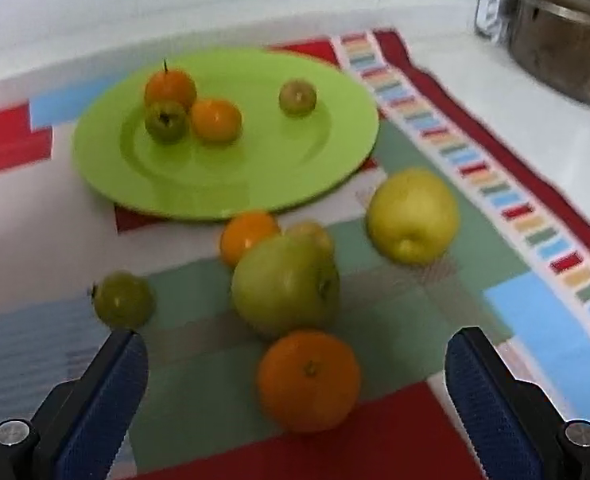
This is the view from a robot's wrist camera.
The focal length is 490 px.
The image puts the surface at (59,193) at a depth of 312 mm.
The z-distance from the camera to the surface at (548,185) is 315 mm.
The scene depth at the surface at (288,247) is 214 mm.
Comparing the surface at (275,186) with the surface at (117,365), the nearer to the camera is the surface at (117,365).
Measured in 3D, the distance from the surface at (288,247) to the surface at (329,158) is 116 mm.
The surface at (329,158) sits 312 mm from the camera.
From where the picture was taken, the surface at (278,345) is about 193 mm away.
